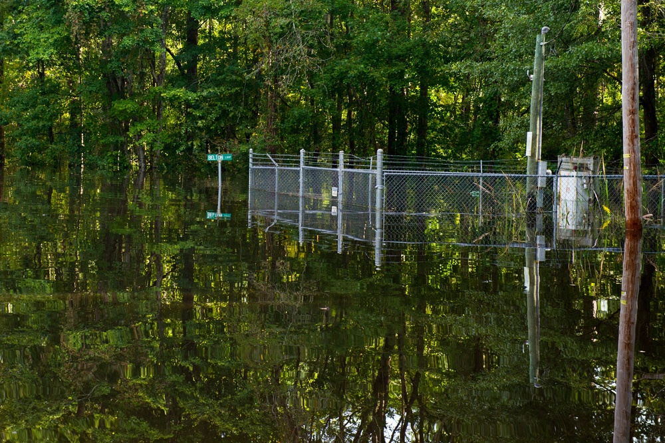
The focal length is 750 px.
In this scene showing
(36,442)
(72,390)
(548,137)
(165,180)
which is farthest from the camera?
(165,180)

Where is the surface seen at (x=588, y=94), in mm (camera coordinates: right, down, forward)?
(9239, -4589, 27078)

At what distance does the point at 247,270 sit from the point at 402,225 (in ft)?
24.2

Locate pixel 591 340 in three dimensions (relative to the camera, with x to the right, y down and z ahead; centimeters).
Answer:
(232, 107, 672)

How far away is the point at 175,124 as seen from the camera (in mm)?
49625

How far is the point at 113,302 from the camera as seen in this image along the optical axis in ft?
26.0

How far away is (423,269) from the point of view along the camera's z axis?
34.8 ft

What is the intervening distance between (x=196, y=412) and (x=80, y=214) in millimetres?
14009

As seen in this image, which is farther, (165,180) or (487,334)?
(165,180)

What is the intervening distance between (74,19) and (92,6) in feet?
3.95

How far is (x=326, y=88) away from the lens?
38438 millimetres

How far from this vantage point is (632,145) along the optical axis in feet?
46.9

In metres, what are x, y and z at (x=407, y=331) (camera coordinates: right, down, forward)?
(0.69, 1.01, 6.91)

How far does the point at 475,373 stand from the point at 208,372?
201 centimetres

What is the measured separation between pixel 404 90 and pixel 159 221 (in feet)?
94.1

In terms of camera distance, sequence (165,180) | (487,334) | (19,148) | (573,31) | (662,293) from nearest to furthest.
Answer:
(487,334)
(662,293)
(573,31)
(165,180)
(19,148)

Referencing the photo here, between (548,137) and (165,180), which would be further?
(165,180)

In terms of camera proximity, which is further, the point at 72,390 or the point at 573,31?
the point at 573,31

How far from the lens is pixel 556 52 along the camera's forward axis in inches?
907

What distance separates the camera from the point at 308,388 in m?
5.27

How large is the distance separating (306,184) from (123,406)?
21.1m

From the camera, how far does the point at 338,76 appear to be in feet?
124

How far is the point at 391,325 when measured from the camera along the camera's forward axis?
709 centimetres
